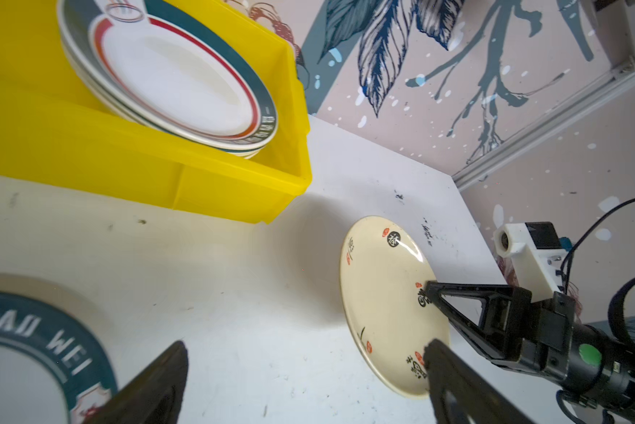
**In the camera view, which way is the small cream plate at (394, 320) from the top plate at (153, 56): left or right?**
right

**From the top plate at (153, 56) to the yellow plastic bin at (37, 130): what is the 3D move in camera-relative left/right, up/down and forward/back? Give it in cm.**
0.4 centimetres to the left, then 10.7 centimetres down, then 10.9 centimetres back

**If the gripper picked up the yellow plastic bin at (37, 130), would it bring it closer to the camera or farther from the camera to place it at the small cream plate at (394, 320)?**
farther

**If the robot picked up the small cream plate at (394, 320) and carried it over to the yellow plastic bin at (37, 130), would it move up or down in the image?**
up

